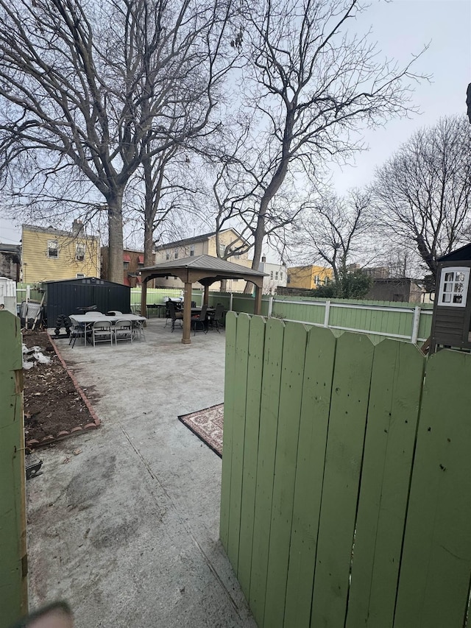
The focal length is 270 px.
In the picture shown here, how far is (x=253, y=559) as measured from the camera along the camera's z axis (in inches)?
60.1

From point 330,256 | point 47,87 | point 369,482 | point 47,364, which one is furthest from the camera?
point 330,256

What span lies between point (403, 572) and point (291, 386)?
66cm

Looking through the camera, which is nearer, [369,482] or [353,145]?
[369,482]

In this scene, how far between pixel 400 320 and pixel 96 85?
546 inches

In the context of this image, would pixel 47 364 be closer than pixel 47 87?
Yes

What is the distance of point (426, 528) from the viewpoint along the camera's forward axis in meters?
0.74

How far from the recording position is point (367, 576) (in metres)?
0.90

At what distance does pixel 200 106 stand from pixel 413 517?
48.5ft

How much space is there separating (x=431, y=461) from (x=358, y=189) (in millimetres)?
22318

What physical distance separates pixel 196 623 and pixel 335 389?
1529 millimetres

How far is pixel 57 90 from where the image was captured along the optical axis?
1002 cm

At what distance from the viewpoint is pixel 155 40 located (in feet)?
32.6

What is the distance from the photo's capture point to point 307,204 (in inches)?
695

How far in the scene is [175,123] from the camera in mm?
11578

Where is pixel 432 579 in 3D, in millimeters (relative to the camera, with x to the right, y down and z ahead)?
(527, 709, 719)

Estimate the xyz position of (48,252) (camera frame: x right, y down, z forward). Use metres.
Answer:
(-12.93, -4.27, 18.55)

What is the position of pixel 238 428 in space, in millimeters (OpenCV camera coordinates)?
(21, 712, 1677)

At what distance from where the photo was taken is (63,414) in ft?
11.9

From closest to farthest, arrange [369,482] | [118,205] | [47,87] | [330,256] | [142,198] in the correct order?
[369,482], [47,87], [118,205], [142,198], [330,256]

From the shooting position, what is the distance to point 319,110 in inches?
554

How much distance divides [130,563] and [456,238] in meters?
19.9

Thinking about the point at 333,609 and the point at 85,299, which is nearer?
the point at 333,609
